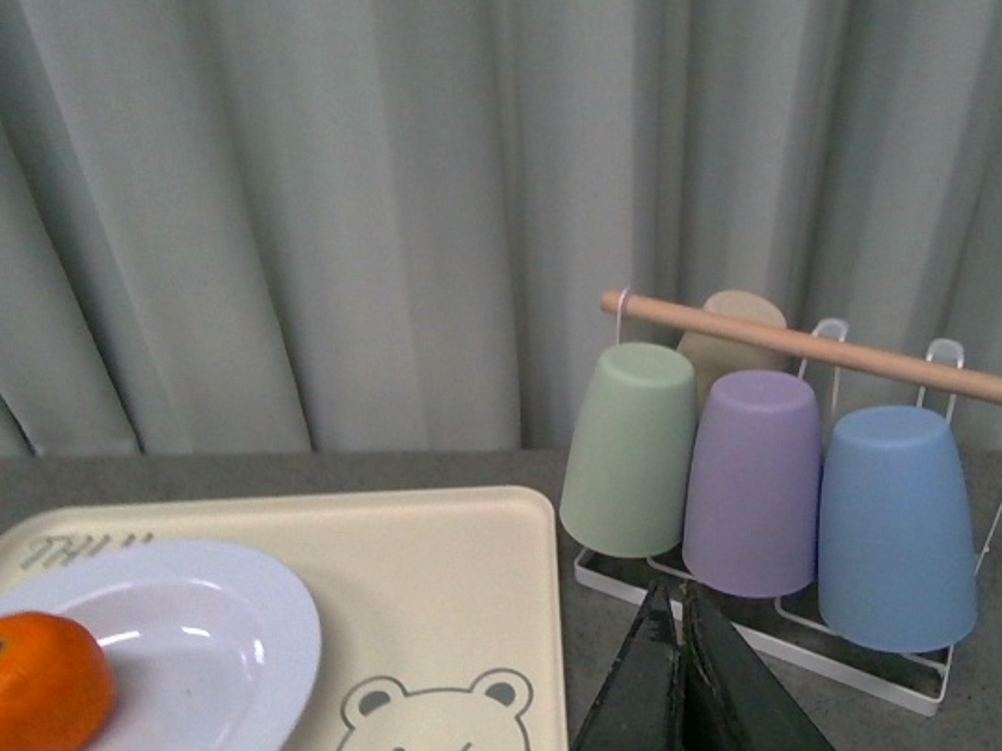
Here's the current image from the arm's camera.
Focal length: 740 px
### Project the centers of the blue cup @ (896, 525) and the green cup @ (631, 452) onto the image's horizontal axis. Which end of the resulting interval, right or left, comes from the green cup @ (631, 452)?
left

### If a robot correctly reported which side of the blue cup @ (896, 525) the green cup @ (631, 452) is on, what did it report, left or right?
left

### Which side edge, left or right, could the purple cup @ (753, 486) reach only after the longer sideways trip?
left

